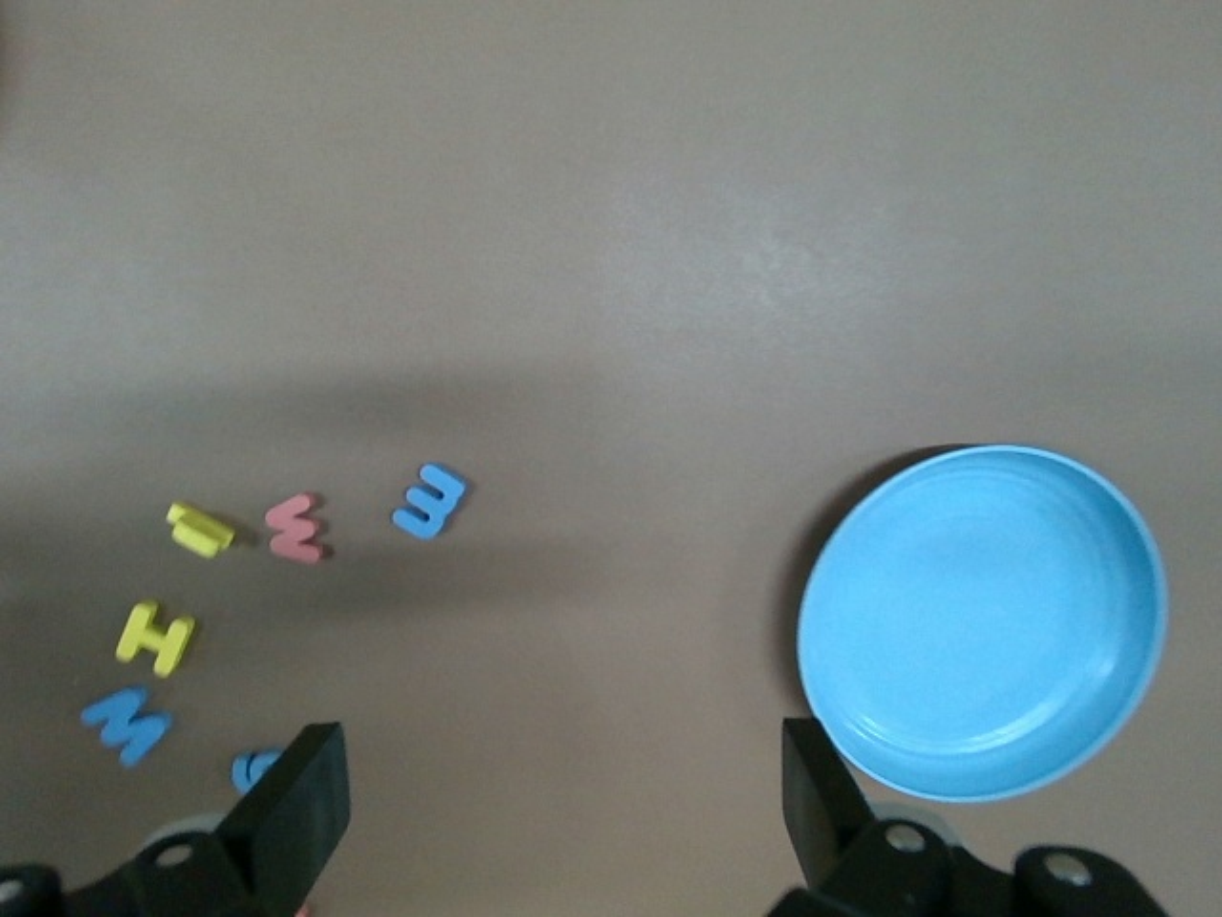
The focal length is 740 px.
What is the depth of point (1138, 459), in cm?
40.2
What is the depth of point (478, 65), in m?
0.351
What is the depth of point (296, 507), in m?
0.374
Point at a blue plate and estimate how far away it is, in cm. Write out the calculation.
Position in the image: (982, 621)
Opposite edges: (799, 622), (1165, 622)
Span in the image = 1165 − 799 = 366 px
Actual span ≈ 19.7 cm
Distance from the camera = focal length × actual span ÷ span in the image = 740 × 19.7 ÷ 366 = 39.8 cm
